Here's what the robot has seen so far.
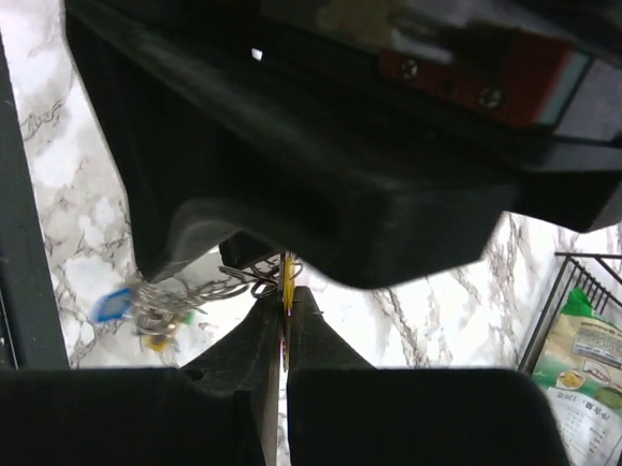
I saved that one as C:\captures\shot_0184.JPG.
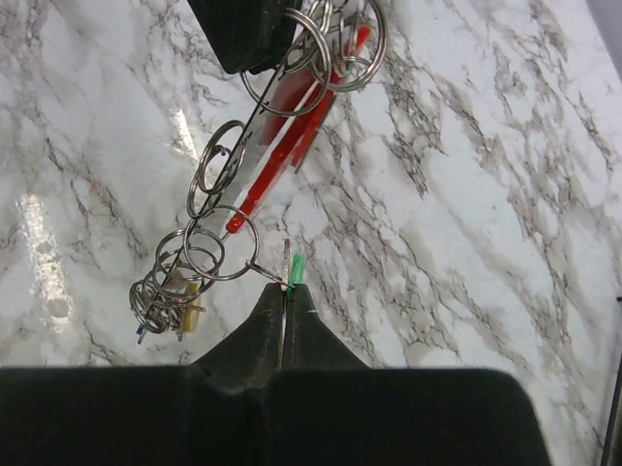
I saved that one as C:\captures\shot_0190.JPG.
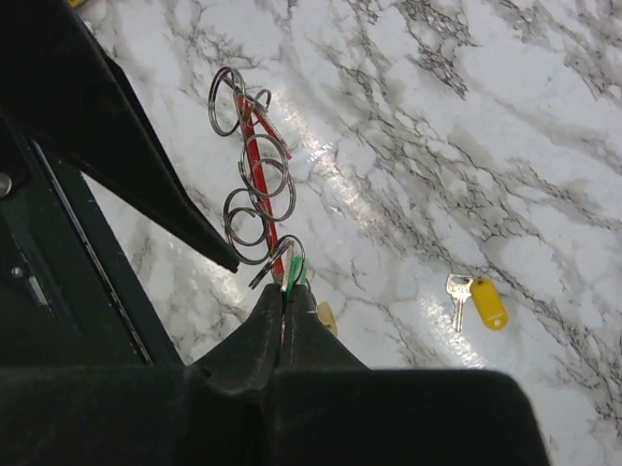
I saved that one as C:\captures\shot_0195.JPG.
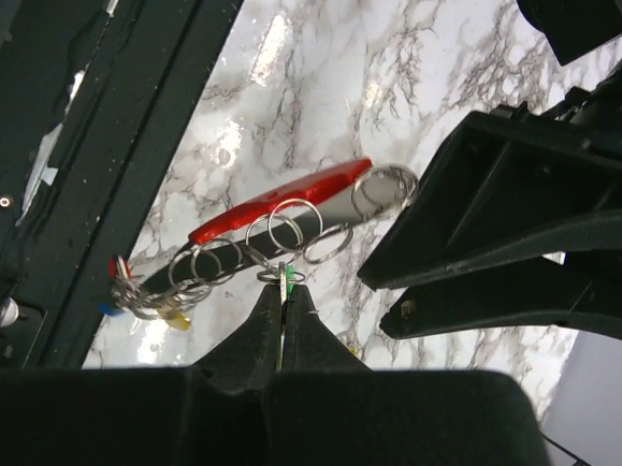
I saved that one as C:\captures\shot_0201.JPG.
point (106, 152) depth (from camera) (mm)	394
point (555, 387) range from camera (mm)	705
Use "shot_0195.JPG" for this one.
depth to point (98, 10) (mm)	486
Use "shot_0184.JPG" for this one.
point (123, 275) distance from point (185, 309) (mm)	59
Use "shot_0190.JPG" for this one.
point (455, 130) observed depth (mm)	444
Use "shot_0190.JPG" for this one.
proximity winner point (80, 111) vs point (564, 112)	point (80, 111)
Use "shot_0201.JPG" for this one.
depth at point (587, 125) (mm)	178
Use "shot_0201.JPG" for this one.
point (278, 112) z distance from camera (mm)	456
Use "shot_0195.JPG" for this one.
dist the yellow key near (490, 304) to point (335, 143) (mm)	213
